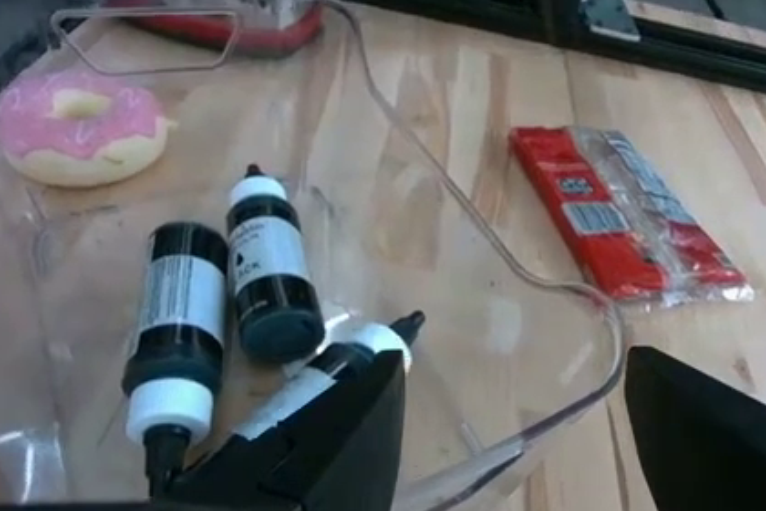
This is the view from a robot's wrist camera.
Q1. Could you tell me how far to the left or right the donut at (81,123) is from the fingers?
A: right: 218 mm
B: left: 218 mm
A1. B: left: 218 mm

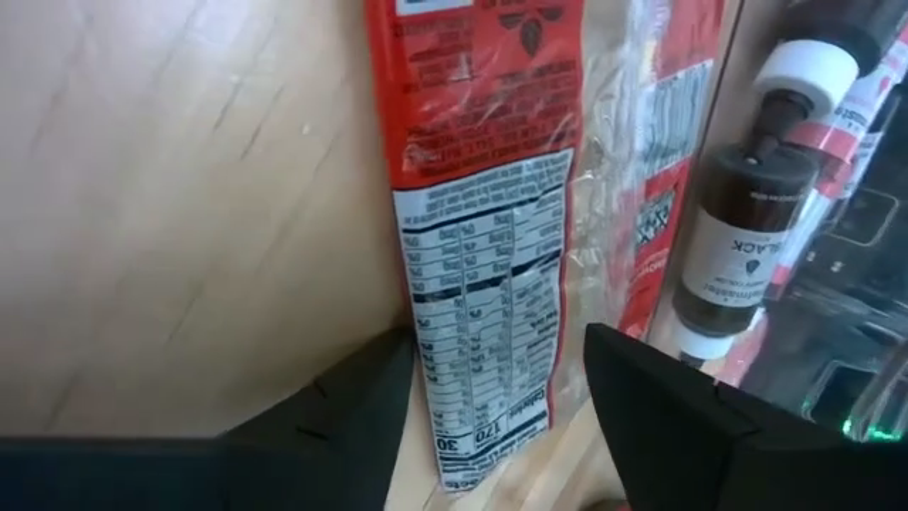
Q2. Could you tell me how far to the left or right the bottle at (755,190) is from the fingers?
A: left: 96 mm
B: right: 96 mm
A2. B: right: 96 mm

